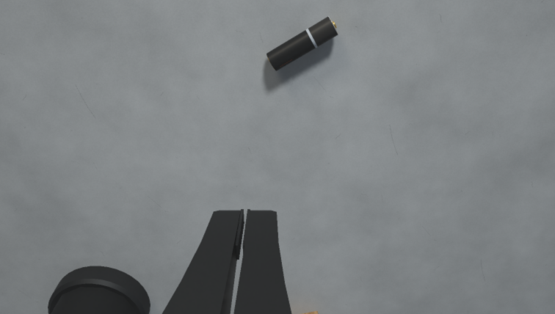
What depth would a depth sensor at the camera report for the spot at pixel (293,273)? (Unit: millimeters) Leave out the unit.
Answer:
409
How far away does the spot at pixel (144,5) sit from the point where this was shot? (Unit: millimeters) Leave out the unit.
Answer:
299
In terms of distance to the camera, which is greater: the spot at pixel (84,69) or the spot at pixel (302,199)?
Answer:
spot at pixel (302,199)
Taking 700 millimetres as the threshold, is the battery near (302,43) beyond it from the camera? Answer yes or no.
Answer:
No.
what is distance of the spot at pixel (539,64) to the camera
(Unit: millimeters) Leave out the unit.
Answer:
327
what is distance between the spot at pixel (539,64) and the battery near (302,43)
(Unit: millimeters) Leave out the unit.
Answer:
179
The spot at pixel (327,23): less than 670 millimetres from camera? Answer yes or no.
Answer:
Yes.
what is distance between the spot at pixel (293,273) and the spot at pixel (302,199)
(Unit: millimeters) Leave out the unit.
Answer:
82
